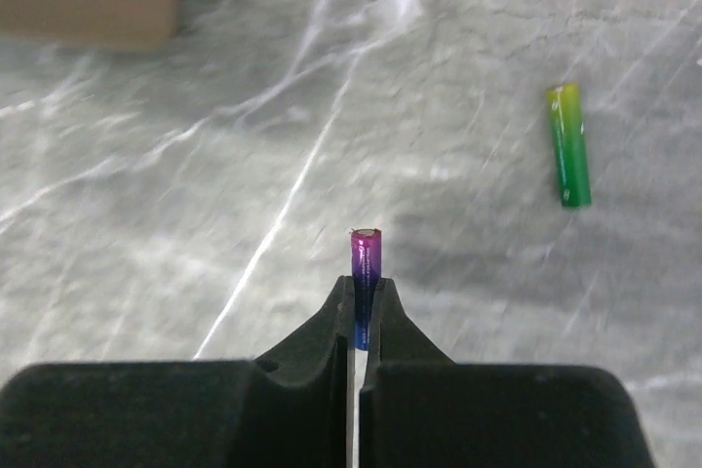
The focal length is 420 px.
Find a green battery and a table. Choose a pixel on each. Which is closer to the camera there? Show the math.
Green battery: pixel (569, 145), depth ≈ 14.4 cm
Table: pixel (158, 194), depth ≈ 18.1 cm
Comparison: 14.4 < 18.1
Answer: green battery
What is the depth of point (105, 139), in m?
0.18
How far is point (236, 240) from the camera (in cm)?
18.2
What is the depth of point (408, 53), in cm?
15.0
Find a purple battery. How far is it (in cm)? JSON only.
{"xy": [365, 255], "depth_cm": 13.8}
